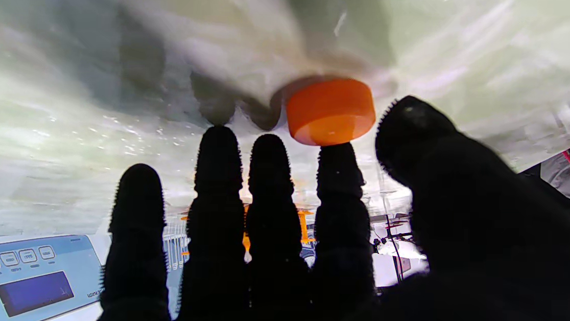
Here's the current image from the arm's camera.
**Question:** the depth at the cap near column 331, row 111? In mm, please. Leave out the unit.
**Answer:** 97

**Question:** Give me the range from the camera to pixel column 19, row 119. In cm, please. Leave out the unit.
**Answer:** 9.7

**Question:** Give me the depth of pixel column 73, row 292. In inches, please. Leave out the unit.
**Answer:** 23.7

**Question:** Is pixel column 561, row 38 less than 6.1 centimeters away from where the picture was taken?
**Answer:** No

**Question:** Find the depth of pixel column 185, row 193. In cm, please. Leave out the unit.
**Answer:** 25.3

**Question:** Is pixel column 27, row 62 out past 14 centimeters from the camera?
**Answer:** No

